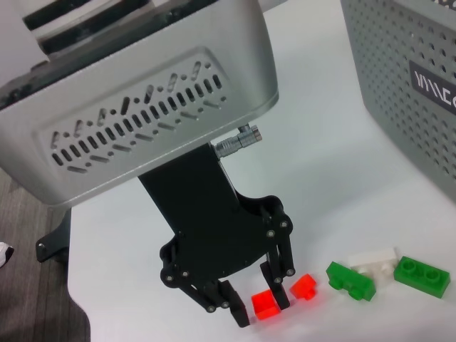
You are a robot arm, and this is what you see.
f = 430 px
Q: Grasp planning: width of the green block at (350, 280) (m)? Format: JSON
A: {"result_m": 0.015}
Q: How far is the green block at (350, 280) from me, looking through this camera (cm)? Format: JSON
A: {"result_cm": 29.6}
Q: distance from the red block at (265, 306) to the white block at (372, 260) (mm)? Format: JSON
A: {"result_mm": 81}
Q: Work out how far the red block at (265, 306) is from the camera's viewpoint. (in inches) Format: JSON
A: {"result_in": 12.0}
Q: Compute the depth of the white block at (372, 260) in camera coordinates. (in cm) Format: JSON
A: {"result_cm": 30.0}
